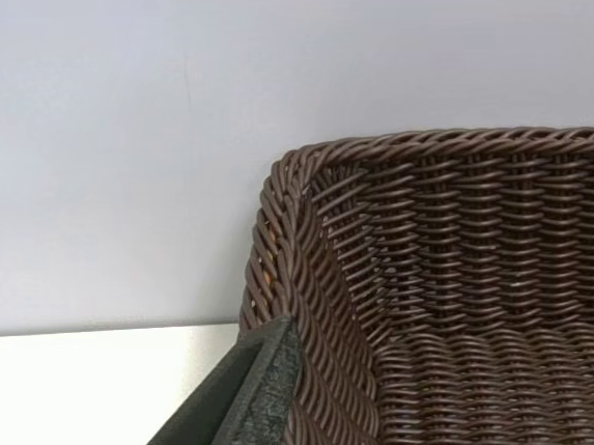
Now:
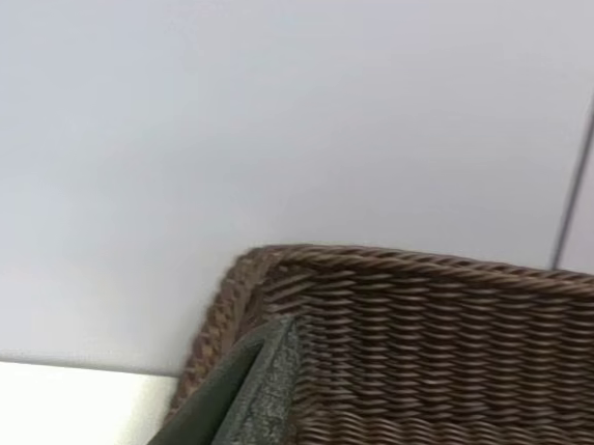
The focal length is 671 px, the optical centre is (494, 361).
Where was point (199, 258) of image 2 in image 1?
[225, 177]
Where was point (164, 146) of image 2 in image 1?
[159, 37]
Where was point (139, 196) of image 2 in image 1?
[141, 109]
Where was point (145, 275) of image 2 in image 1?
[166, 208]
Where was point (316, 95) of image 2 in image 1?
out of view
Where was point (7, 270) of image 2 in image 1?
[7, 226]
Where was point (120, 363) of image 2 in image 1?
[165, 313]
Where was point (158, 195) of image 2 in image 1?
[163, 104]
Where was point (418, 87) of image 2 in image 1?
out of view
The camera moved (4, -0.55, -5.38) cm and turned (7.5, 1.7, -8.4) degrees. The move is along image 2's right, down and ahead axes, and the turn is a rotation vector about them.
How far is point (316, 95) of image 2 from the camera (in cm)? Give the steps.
Match in image 1: out of view, so can't triangulate
Depth ~ 31.3 cm
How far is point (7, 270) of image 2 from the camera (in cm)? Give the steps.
Match in image 1: (7, 226)
Lens distortion: too large to triangulate
Depth ~ 36.2 cm
